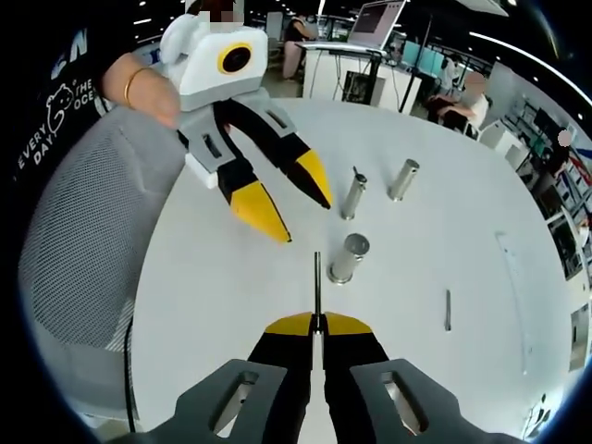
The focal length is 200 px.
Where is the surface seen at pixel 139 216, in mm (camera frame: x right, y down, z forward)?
(-241, -13, 203)

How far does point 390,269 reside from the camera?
20.3 centimetres

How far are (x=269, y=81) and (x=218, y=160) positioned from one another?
3833 millimetres

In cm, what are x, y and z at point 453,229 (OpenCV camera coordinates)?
(22.6, 0.6, 24.5)

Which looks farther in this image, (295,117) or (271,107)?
(295,117)

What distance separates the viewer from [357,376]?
0.048 metres

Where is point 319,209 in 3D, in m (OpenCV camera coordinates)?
(0.014, -0.021, 0.242)

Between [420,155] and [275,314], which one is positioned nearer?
[275,314]

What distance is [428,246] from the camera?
0.224 m

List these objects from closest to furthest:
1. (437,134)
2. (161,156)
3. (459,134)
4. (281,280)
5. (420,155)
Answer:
(281,280) → (161,156) → (420,155) → (437,134) → (459,134)

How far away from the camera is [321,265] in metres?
0.200

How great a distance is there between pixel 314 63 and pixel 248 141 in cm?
172.4

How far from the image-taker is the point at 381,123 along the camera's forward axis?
0.412 m

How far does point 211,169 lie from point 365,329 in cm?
13.0

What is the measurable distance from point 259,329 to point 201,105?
197 mm

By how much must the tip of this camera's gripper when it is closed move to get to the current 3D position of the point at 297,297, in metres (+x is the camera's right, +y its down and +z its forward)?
(-0.014, 0.006, 0.054)

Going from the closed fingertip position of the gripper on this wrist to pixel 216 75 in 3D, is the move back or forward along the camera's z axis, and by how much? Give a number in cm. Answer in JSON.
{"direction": "back", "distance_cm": 2.9}

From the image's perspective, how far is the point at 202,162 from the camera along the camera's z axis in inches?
4.48

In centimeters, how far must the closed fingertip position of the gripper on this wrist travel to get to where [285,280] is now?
6.8

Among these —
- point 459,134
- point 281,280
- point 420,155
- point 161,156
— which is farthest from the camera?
point 459,134

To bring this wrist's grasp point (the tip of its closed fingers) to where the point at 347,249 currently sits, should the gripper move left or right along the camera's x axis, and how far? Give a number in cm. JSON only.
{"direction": "right", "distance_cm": 2.5}

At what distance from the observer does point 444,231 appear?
0.791ft

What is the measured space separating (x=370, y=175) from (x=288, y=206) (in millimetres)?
143

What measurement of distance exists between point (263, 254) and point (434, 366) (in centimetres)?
23.0

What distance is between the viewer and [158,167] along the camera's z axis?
0.774 feet

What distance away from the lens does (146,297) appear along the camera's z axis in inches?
6.05

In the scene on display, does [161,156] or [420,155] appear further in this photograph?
[420,155]
